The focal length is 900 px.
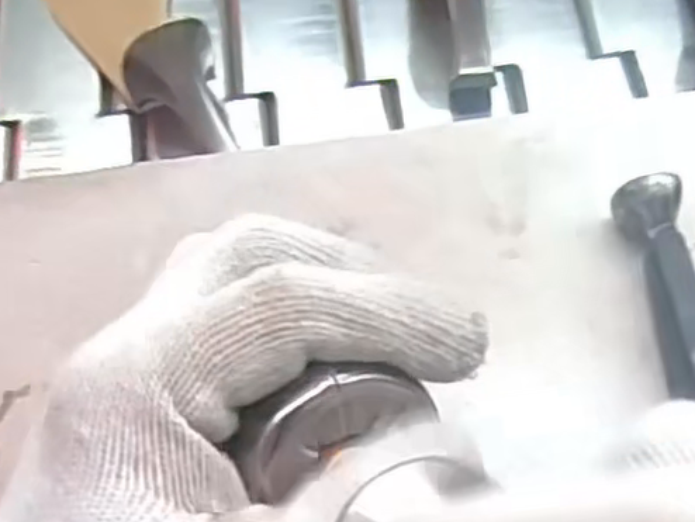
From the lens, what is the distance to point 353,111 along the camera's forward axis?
46.5cm

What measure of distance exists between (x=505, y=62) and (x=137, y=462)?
1.160ft

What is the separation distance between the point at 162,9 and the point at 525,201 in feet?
0.81

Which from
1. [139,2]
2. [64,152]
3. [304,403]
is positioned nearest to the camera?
[304,403]

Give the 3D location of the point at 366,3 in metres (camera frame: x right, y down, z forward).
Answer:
(0.011, -0.140, 0.502)

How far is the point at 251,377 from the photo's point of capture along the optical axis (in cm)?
19.7

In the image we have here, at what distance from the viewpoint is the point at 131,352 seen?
0.641 ft

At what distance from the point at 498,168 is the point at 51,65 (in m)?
0.25

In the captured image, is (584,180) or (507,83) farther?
(507,83)

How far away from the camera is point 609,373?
12.86 inches

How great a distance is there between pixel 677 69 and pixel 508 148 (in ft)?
0.52

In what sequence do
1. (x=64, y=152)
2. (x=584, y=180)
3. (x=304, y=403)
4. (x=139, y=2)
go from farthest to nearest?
(x=139, y=2)
(x=64, y=152)
(x=584, y=180)
(x=304, y=403)

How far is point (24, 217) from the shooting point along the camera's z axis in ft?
1.24

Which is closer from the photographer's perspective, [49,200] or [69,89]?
[49,200]

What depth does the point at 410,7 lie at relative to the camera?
51.5 cm

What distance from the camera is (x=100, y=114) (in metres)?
0.47

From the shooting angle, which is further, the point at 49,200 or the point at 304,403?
the point at 49,200

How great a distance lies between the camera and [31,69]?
19.17 inches

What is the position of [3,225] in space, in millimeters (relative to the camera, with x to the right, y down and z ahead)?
(-138, -14, 376)

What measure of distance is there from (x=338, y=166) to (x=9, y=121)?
191mm

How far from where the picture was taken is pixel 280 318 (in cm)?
19.6

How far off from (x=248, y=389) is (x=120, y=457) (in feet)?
0.10

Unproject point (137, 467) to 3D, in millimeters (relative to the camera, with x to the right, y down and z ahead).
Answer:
(-44, 43, 189)
